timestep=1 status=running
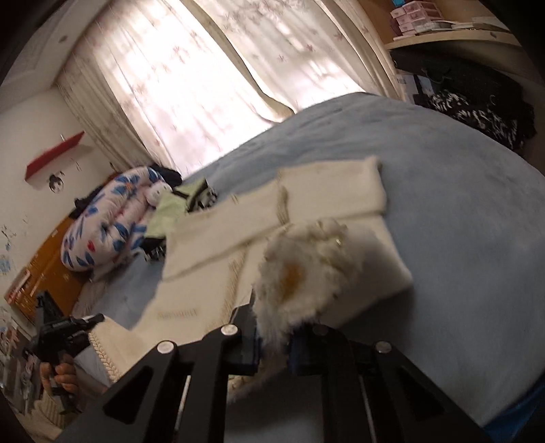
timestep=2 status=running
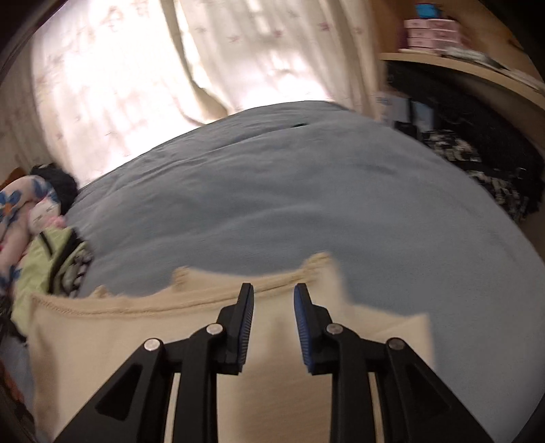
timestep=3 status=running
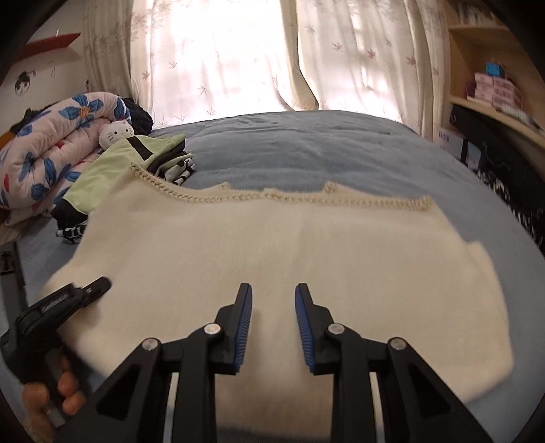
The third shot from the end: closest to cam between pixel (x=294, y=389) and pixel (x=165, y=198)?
pixel (x=294, y=389)
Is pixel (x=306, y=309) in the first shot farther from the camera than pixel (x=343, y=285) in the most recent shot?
no
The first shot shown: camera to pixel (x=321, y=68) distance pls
about 99.6 cm
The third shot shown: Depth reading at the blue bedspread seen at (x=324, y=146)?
about 48.7 cm
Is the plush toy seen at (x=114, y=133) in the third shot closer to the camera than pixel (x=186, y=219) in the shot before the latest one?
no
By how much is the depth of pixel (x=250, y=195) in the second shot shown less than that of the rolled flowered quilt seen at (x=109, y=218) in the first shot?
42.7 cm
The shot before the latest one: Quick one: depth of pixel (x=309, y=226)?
about 27.0 cm
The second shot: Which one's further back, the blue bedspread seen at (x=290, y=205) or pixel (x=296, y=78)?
pixel (x=296, y=78)
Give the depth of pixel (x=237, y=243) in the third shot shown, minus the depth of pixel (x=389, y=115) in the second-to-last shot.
-55.3 cm
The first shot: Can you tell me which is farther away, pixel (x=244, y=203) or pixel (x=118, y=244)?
pixel (x=118, y=244)
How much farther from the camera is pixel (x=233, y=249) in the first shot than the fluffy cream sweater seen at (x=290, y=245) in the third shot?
22.2 cm
